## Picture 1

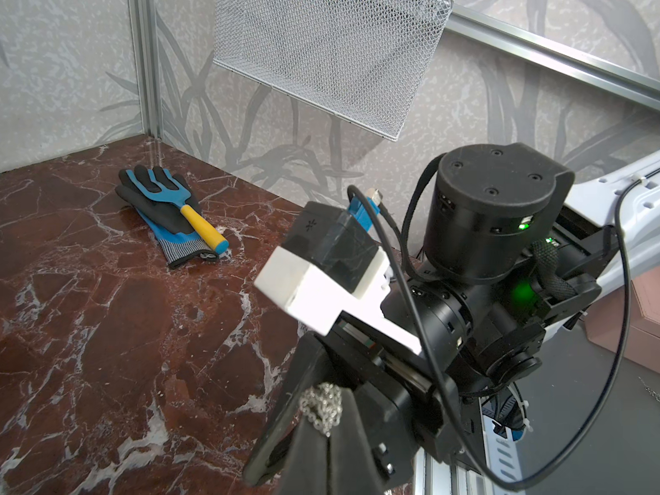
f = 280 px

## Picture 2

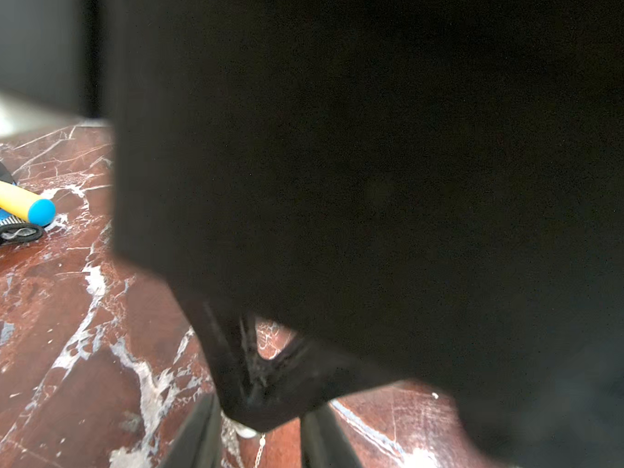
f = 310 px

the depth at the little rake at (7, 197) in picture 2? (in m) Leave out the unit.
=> 0.243
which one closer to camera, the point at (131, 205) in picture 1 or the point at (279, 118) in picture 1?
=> point at (131, 205) in picture 1
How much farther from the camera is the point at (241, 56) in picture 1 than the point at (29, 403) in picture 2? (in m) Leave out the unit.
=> 0.391
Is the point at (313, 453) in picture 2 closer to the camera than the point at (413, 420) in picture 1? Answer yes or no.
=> Yes
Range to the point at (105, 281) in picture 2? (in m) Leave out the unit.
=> 0.217
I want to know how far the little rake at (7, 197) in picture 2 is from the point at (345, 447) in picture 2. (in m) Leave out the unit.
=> 0.344
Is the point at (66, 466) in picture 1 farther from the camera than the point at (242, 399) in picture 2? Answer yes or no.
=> Yes
